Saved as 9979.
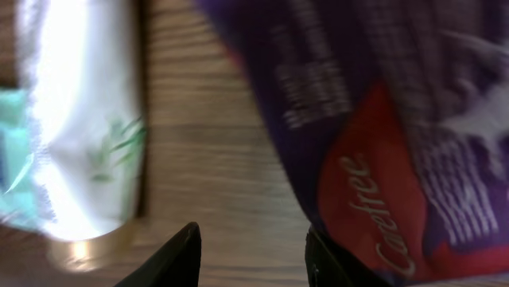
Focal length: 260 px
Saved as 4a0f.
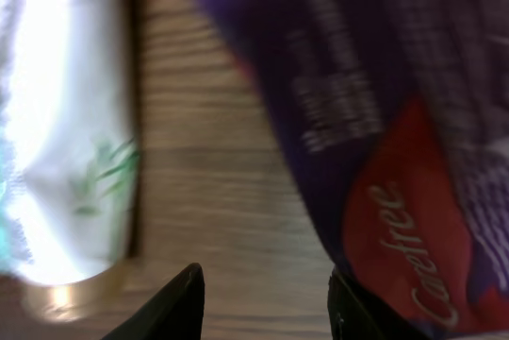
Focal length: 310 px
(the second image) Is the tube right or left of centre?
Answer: left
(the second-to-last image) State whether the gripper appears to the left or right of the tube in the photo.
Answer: right
